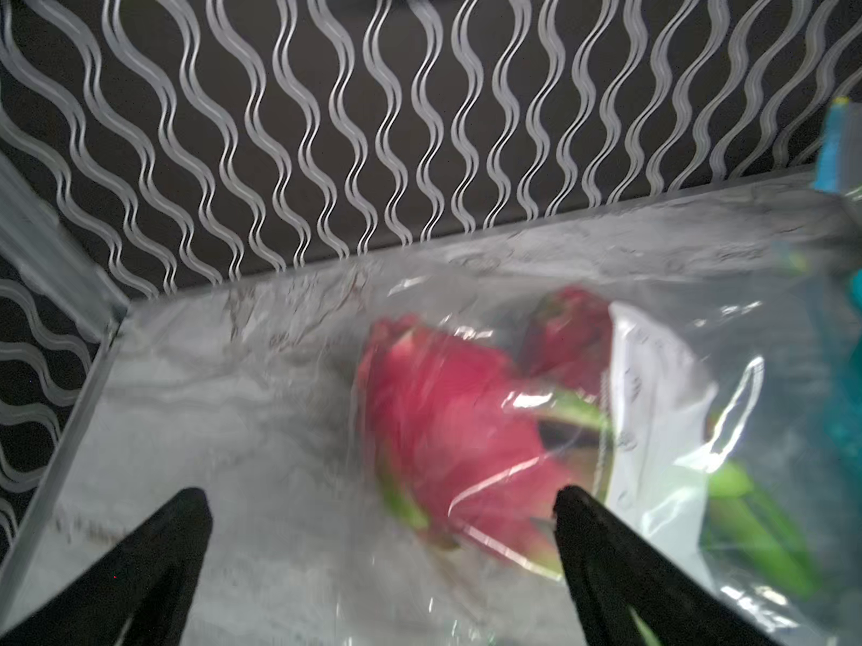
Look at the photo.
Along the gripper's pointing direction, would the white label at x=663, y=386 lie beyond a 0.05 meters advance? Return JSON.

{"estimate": true}

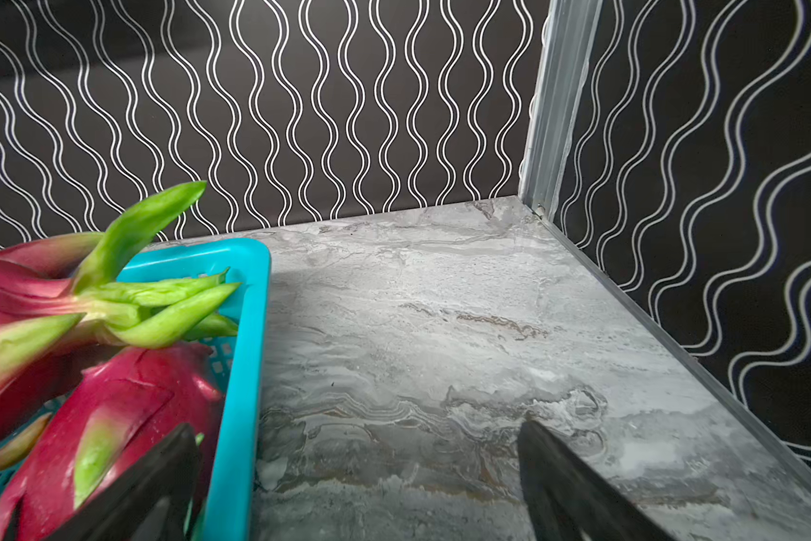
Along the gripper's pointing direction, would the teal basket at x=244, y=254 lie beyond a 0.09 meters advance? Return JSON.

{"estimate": true}

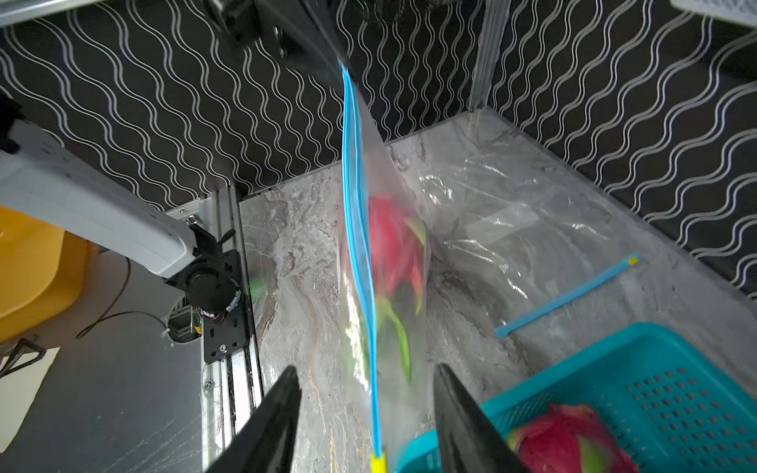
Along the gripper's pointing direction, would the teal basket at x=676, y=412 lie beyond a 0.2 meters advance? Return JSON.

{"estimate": false}

